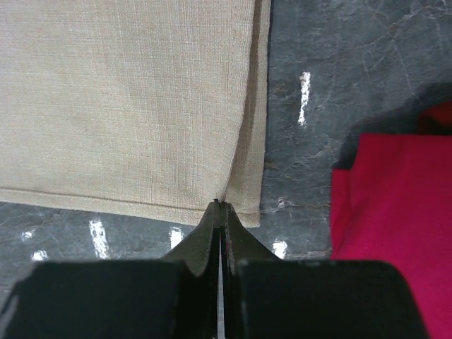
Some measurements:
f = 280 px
### I'm aiming for the cloth at (134, 99): left or right from here?
left

### The cloth at (134, 99) — how far ahead of the fingertips along the approach axis? In cm, please. Digits only.
4.8

